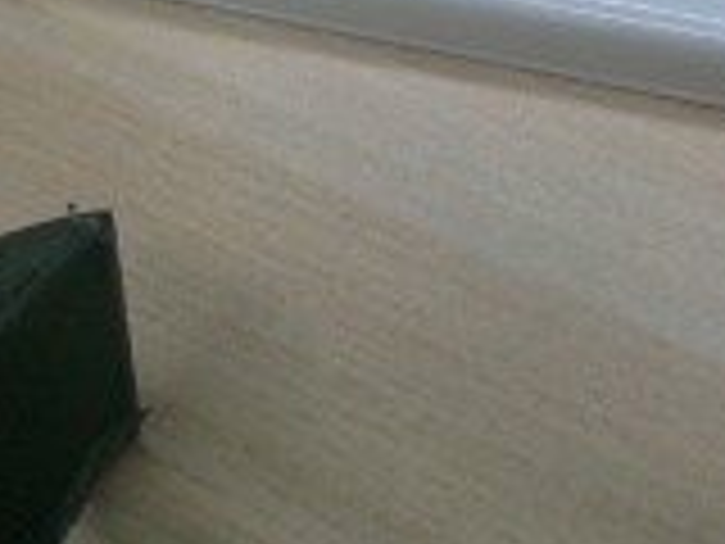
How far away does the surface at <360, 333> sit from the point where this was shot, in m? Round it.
0.10 meters.
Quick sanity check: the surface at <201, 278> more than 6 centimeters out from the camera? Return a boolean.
True
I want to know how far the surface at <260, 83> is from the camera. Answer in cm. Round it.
12 centimeters.
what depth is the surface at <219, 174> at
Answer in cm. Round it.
11 centimeters.
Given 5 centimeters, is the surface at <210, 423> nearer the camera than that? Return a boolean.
False
